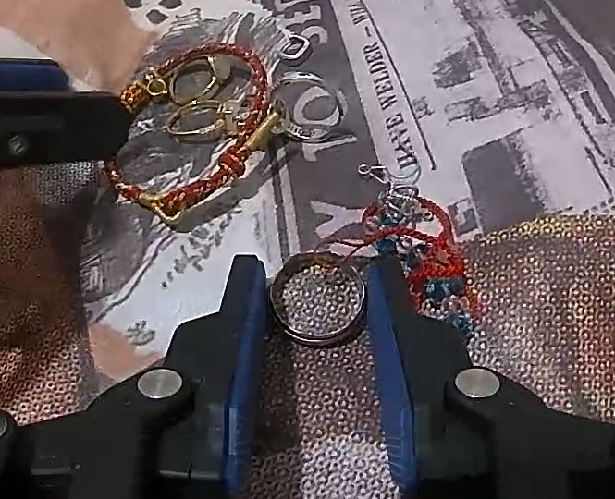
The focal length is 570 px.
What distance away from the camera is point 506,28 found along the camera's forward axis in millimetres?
158

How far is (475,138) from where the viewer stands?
5.59 inches

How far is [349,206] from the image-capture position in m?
0.140

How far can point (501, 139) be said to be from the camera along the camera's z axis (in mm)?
140

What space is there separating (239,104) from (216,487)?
0.390 ft

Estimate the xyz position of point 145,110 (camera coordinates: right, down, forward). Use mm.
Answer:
(-51, -42, 170)

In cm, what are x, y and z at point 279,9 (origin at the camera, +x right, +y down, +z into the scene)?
(-1.0, -8.3, 18.6)

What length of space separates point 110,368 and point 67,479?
51 mm

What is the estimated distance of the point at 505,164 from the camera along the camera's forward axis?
13.6 cm

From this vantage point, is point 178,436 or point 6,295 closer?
point 178,436

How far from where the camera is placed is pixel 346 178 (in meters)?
0.145

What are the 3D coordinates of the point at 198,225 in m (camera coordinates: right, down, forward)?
(-0.027, -0.006, 0.141)

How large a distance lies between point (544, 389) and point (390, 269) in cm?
4.2

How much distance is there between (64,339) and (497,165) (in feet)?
0.369

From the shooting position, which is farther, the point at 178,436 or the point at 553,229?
the point at 553,229

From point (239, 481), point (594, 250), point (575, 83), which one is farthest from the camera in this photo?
point (575, 83)

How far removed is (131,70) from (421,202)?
4.27 inches

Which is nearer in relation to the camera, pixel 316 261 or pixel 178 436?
pixel 178 436

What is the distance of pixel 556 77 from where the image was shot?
144 mm

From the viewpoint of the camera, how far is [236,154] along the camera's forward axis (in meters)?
0.149

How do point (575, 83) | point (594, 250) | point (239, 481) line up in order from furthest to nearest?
1. point (575, 83)
2. point (594, 250)
3. point (239, 481)

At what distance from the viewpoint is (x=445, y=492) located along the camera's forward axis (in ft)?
0.237

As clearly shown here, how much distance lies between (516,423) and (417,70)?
11.3 centimetres
